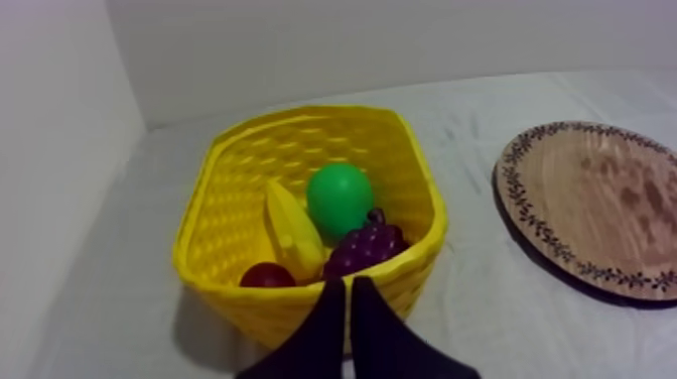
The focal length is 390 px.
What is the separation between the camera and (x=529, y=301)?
0.30m

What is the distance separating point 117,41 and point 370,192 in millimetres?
550

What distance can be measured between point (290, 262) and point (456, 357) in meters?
0.16

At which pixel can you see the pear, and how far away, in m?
(339,199), 0.364 m

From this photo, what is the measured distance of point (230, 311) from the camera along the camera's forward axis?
0.746 ft

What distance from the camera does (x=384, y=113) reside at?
0.37 metres

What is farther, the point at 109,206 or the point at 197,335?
the point at 109,206

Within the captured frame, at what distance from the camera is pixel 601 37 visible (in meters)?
0.62

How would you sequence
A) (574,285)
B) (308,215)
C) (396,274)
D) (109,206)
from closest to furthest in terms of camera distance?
(396,274) → (574,285) → (308,215) → (109,206)

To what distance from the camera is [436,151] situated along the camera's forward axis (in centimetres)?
49.7

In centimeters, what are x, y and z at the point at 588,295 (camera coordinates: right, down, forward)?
(22.2, 9.1, 28.4)

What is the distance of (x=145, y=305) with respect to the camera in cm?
35.6

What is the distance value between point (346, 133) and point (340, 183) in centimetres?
6.5

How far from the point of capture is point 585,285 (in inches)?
11.50

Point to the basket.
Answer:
(217, 192)

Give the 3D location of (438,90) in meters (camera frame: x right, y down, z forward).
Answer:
(0.173, -0.176, 0.639)

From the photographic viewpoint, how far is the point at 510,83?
0.63 m

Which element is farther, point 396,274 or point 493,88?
point 493,88

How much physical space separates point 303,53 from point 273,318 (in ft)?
1.73
